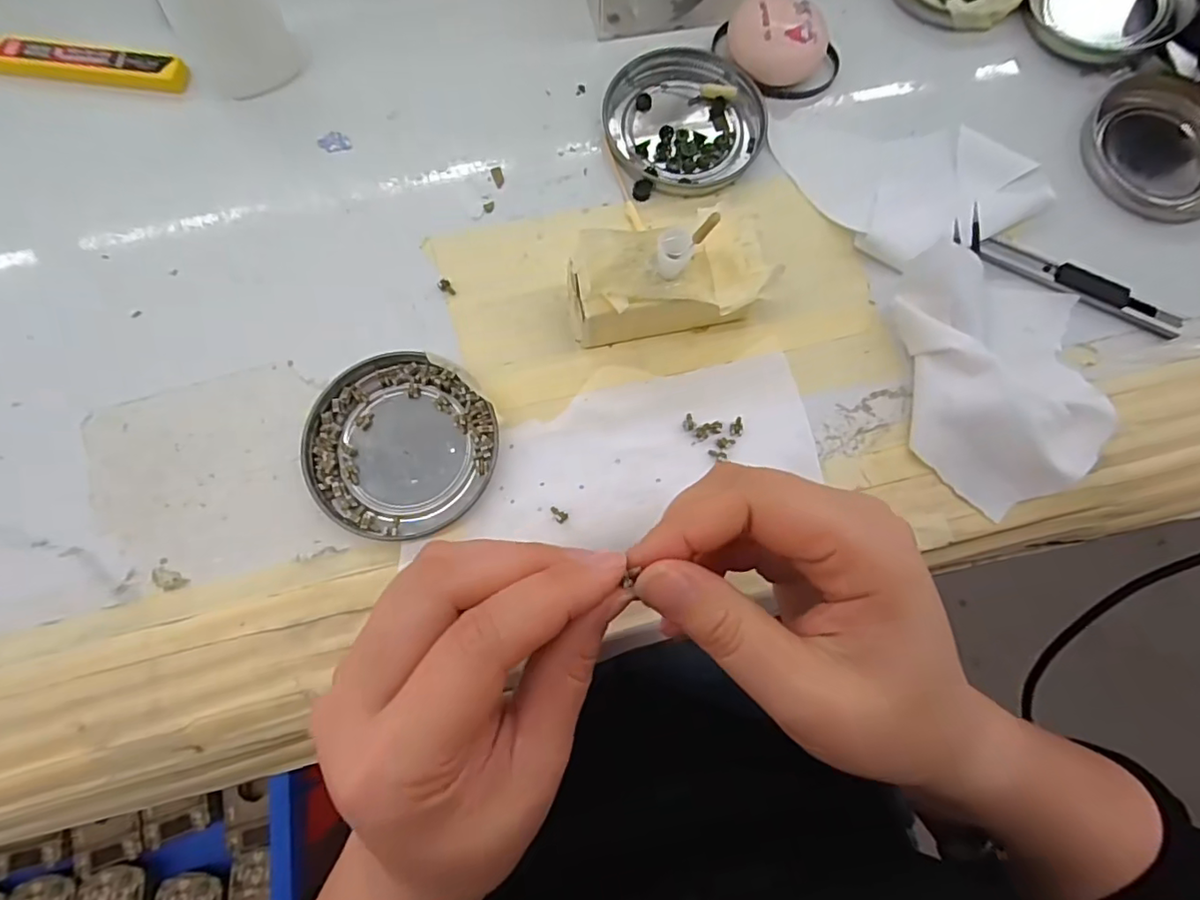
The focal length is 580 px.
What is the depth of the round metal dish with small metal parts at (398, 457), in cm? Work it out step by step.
Edges: (299, 446), (498, 446)
Actual size ≈ 8.5 cm
Size in the image = 498 − 299 = 199 px
Distance from the camera = focal length × actual size / size in the image = 580 × 8.5 / 199 = 24.8 cm
